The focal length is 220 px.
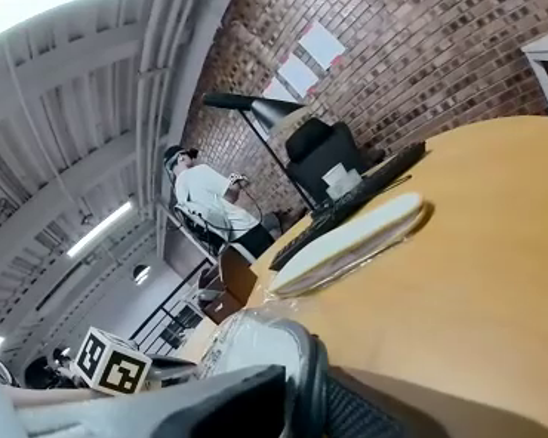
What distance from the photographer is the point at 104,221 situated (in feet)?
9.947

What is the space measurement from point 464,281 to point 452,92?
1.549 metres

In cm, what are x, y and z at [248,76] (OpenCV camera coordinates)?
(-25.3, -127.2, 188.7)

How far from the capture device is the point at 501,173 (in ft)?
0.575

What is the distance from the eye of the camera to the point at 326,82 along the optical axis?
1525 mm

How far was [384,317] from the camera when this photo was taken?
157mm

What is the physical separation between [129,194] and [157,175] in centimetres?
76.0

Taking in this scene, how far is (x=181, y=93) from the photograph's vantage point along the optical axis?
2493mm

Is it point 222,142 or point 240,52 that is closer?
point 240,52

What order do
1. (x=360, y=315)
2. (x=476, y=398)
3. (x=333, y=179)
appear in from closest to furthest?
(x=476, y=398)
(x=360, y=315)
(x=333, y=179)

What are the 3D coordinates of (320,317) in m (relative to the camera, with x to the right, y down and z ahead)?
(0.051, 0.110, 0.229)

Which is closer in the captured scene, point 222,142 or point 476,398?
point 476,398

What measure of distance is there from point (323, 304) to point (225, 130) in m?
2.536

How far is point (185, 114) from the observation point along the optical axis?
2.670 meters

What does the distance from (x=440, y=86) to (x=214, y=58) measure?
1.933 metres

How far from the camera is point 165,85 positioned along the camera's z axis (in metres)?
2.197

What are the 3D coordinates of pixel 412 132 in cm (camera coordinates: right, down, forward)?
(92.1, -62.8, 134.0)

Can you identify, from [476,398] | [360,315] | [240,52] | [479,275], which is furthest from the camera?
[240,52]

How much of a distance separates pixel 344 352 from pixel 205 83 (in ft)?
8.839

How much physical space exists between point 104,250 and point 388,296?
5.528 metres

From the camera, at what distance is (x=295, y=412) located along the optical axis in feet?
0.266

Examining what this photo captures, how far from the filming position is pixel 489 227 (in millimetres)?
139

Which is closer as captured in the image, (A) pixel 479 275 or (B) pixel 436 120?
(A) pixel 479 275
